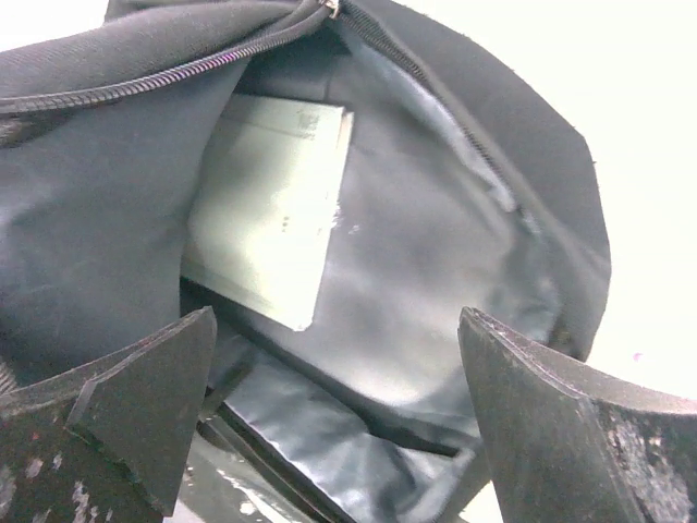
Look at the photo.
> How far from the camera would you say the spot at [652, 124] is?
~21.3 cm.
> How far from the camera would you say the spot at [40, 470] is?
~6.7 cm.
> How far from the camera would you say the spot at [143, 475] is?
~9.8 cm.
> How far from the camera would you say the spot at [553, 23] is?
~23.4 cm.
> How far from the camera would you say the spot at [653, 236] is?
~21.5 cm.
> How far from the camera would you say the spot at [175, 361] is?
~11.6 cm.
> What's the range from the camera to the spot at [376, 182]?
~27.4 cm.
